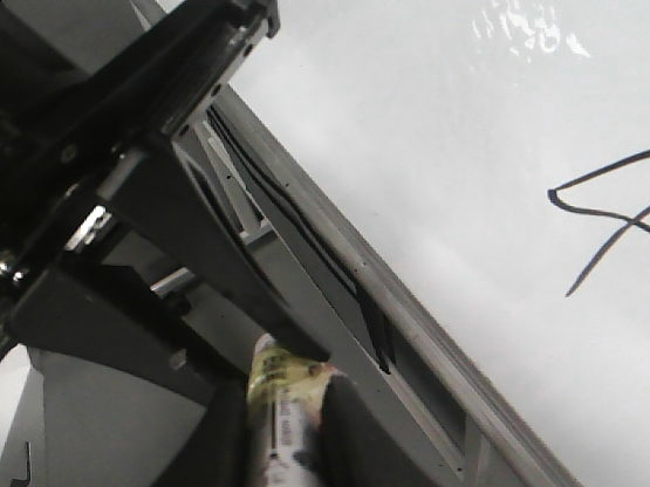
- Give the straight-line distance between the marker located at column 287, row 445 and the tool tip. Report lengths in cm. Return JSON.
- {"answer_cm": 2.4}
